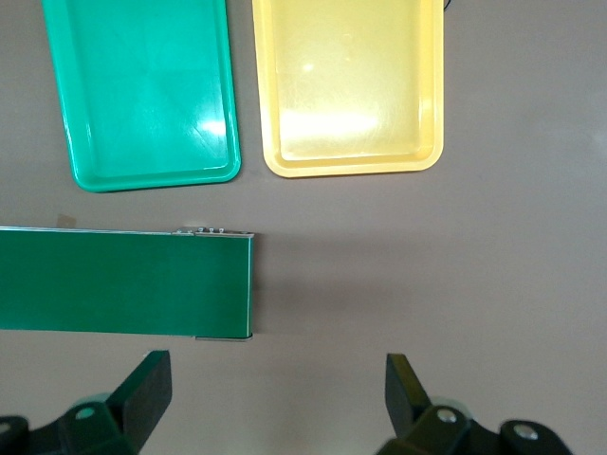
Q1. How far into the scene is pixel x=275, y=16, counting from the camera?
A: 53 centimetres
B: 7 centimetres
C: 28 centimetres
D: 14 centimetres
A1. A

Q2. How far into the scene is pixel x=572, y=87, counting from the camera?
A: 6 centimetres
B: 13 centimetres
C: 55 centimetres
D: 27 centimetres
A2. C

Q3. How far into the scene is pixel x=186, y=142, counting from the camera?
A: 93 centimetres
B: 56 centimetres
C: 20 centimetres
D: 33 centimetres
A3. B

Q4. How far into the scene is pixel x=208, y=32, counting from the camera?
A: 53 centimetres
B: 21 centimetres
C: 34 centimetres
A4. A

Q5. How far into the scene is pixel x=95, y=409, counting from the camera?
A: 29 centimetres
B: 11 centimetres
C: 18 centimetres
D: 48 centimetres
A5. B

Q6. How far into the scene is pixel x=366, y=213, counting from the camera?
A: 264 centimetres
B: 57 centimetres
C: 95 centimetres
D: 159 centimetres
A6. B

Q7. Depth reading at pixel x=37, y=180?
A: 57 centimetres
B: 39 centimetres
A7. A

